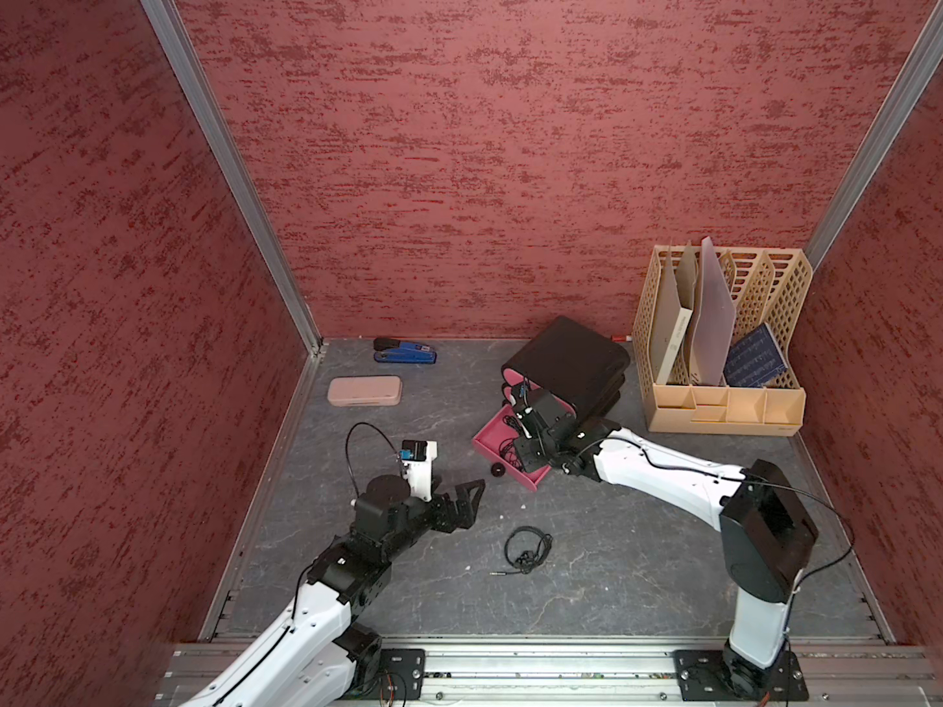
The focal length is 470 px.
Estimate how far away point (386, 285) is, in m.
1.138
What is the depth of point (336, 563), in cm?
58.9
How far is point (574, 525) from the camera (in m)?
0.924
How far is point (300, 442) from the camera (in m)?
1.043
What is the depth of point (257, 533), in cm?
92.8
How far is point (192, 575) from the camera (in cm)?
81.5
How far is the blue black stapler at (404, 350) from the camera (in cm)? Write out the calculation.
Edges: (374, 350), (435, 350)
True size: about 15.2 cm
Apparent size = 435 - 374 = 61 px
Distance = focal length * true size / apparent size = 470 * 15.2 / 61 = 117.1 cm
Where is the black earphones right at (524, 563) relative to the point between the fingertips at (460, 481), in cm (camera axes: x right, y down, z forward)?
11.0, 16.3, 5.6
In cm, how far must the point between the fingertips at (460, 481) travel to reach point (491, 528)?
16.0
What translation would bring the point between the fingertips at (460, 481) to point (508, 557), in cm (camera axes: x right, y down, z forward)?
8.1, 15.6, 6.9
